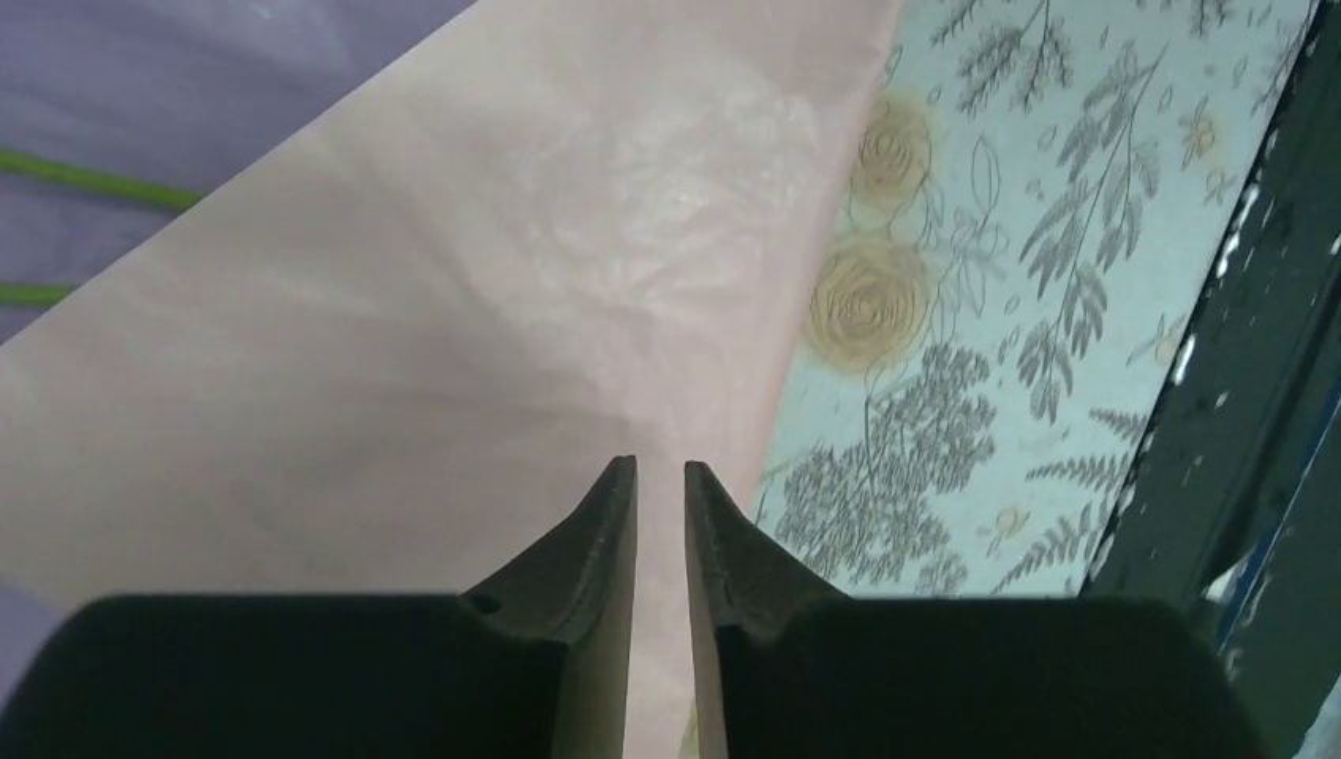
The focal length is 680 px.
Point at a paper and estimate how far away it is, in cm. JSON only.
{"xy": [476, 299], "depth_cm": 17.8}
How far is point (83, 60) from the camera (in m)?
0.154
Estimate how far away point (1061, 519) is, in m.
0.227
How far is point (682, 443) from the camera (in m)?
0.200
